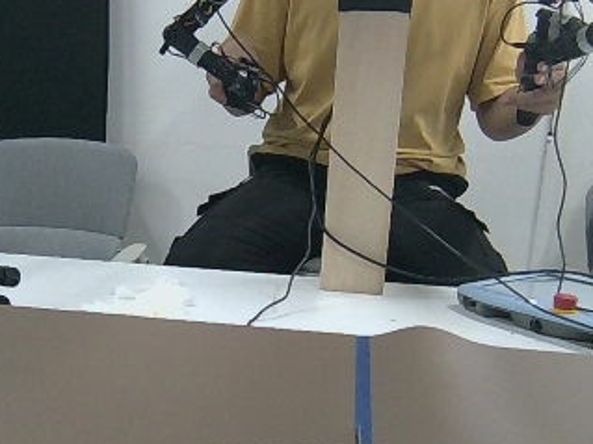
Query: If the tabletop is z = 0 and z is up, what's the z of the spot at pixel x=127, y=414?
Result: 0.0 in.
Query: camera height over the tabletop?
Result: 9.5 in.
